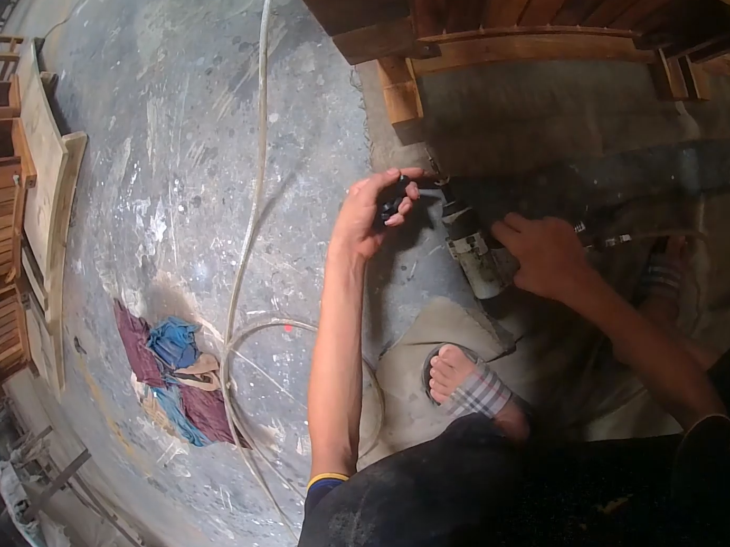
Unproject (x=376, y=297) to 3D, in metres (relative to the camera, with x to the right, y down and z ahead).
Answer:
(0.017, 0.038, 0.500)

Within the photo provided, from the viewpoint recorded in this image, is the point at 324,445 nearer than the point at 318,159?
Yes

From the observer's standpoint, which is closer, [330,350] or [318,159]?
[330,350]

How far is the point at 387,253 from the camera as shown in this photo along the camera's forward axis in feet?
1.571

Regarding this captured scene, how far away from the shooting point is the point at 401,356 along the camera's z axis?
50.4cm

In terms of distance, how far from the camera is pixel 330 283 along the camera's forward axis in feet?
1.284

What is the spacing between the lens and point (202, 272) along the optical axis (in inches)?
21.88

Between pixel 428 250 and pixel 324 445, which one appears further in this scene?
pixel 428 250

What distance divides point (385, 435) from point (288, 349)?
240 millimetres

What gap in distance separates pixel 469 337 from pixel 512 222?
19.3 centimetres

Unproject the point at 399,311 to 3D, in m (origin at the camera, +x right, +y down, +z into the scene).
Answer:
(0.053, 0.059, 0.498)

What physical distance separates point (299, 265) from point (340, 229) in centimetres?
15.0

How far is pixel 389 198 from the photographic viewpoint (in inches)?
15.65

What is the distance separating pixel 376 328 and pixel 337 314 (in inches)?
5.54

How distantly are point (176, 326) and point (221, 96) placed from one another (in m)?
0.455

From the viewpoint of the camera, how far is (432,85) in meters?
0.392

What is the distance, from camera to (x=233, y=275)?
53.8cm

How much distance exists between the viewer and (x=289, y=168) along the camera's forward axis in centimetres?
47.5

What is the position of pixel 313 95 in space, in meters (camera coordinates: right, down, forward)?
(-0.087, -0.269, 0.438)

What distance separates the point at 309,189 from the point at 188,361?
17.38 inches

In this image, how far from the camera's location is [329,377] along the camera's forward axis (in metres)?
0.372
